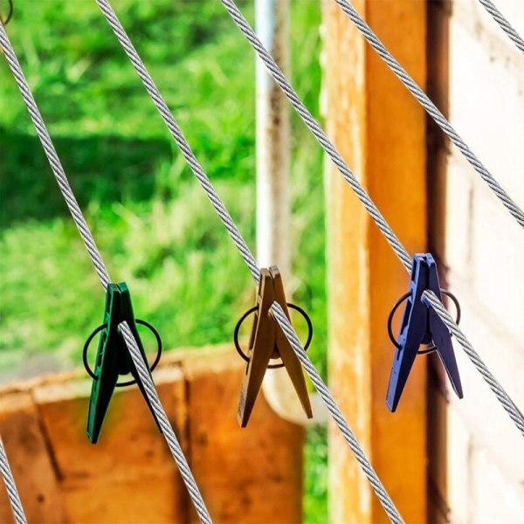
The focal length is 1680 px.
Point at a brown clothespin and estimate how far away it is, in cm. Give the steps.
Position in the image: (270, 346)
Edges: (244, 426), (273, 265)
Span in the image = √((273 − 244)² + (426 − 265)²) = 164 px
True span ≈ 7.3 cm
Distance = focal length × true span / span in the image = 1680 × 7.3 / 164 = 74.8 cm
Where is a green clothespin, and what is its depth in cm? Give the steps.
Position in the image: (113, 357)
Edges: (94, 443), (124, 282)
Span in the image = √((124 − 94)² + (443 − 282)²) = 164 px
True span ≈ 7.2 cm
Distance = focal length × true span / span in the image = 1680 × 7.2 / 164 = 73.8 cm
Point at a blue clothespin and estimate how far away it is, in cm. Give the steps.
Position in the image: (421, 330)
Edges: (393, 410), (428, 253)
Span in the image = √((428 − 393)² + (410 − 253)²) = 161 px
True span ≈ 7.2 cm
Distance = focal length × true span / span in the image = 1680 × 7.2 / 161 = 75.1 cm
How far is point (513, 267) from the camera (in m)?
0.917
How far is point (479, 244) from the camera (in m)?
0.970
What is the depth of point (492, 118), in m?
0.921
